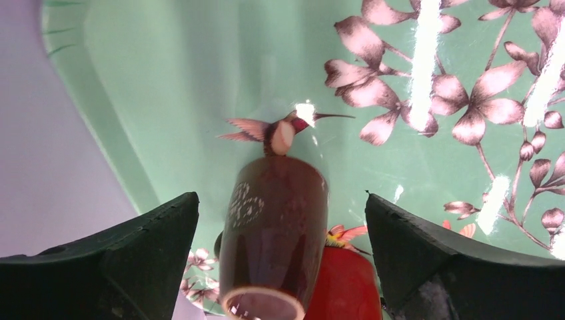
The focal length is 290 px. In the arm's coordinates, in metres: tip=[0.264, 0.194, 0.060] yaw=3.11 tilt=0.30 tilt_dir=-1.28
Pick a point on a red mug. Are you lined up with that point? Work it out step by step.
Red mug: at (346, 298)
Where the gripper would land: (285, 162)
Error right in the picture ≈ 0.048 m
Error up in the picture ≈ -0.099 m
Picture right, in the arm's axes = (cos(yaw), sin(yaw)) = (cos(3.11), sin(3.11)) = (-1.000, 0.032)
Picture up, in the arm's axes = (-sin(yaw), cos(yaw)) = (-0.032, -1.000)
Move = error right × picture right + error up × picture up = 0.048 × (-1.000, 0.032) + (-0.099) × (-0.032, -1.000) = (-0.045, 0.101) m
Target = tip + move = (0.264, 0.194) + (-0.045, 0.101) = (0.219, 0.295) m
Distance to move = √((-0.045)² + 0.101²) = 0.111 m
Lined up (within 0.02 m)? 0.111 ≥ 0.02, so no
